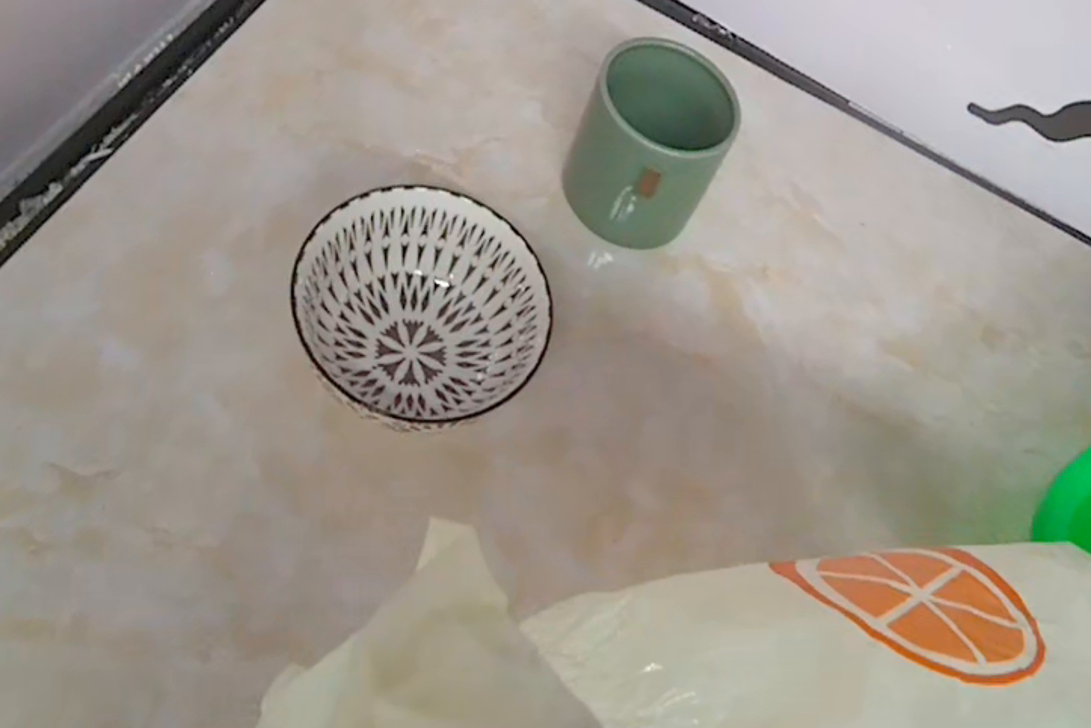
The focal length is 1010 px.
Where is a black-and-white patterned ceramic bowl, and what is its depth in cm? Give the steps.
Pixel: (421, 289)
Edge pixels: (303, 344), (538, 265)
Apparent size = √((538 − 303)² + (344 − 265)²) = 248 px
Physical size ≈ 10.9 cm
Distance = focal length × physical size / apparent size = 1010 × 10.9 / 248 = 44.4 cm
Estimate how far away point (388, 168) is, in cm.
54.5
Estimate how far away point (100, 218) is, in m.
0.478
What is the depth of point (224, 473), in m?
0.431
